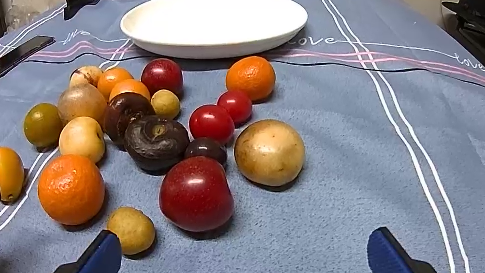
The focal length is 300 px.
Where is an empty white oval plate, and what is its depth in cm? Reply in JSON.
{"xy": [215, 23], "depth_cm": 41.2}
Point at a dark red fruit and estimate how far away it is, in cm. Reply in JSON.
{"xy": [196, 194], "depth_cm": 14.7}
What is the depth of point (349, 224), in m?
0.17
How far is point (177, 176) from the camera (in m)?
0.15
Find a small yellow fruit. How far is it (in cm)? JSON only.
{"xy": [132, 230], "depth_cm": 14.6}
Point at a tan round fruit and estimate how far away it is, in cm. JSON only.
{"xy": [269, 151], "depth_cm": 18.0}
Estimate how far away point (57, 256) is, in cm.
14.7
